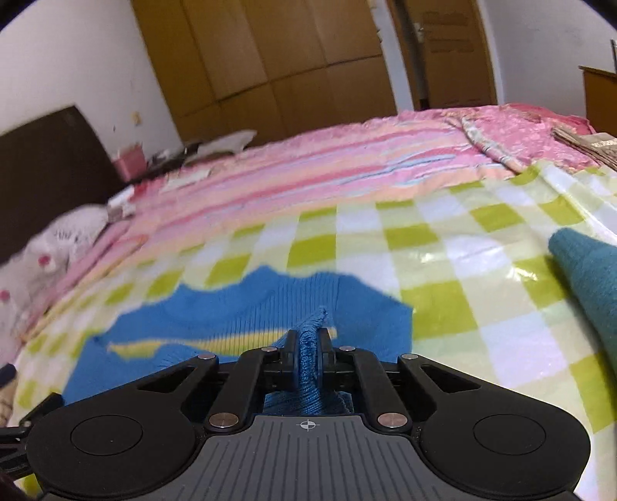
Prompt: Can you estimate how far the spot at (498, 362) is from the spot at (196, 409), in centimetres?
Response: Around 18.7 cm, point to point.

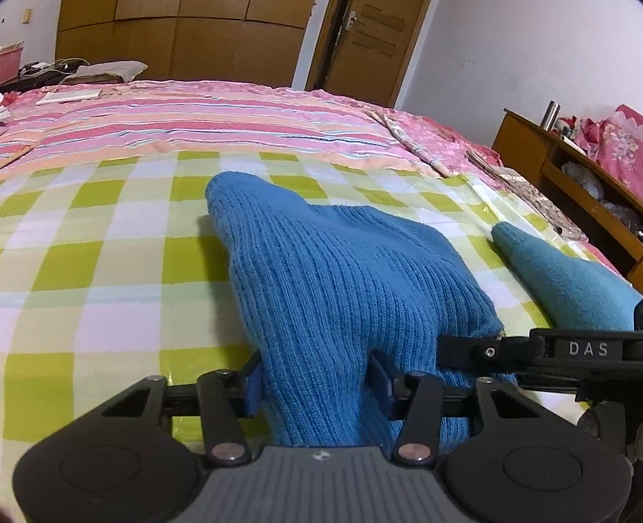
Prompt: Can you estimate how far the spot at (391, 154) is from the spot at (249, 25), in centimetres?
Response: Around 171.6 cm, point to point.

